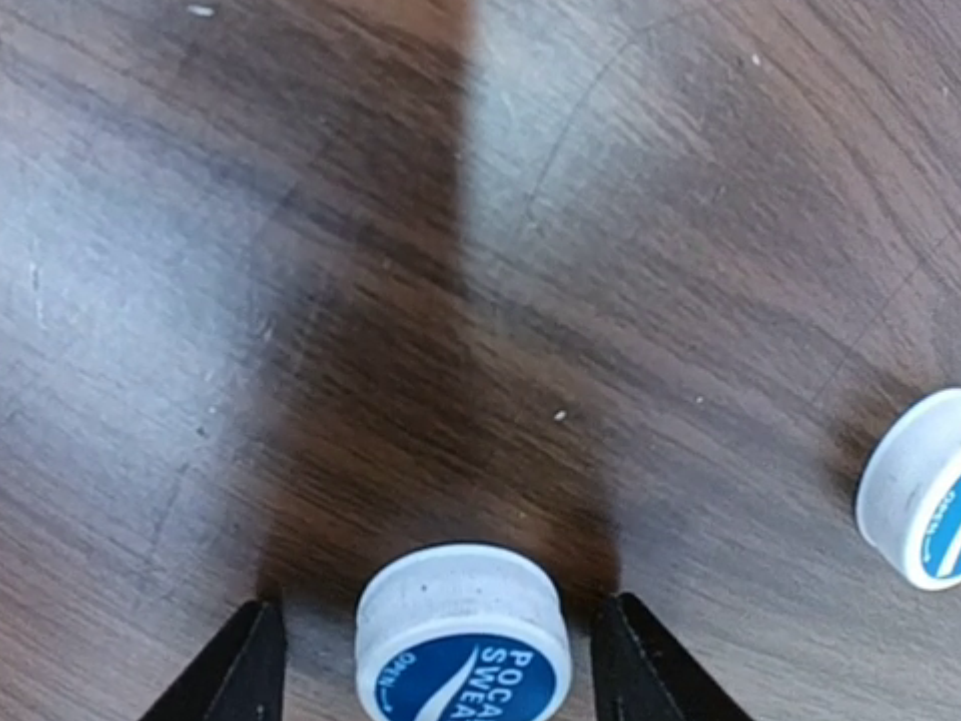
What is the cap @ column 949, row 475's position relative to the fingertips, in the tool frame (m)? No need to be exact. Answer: 0.07 metres right, then 0.03 metres up, then 0.01 metres back.
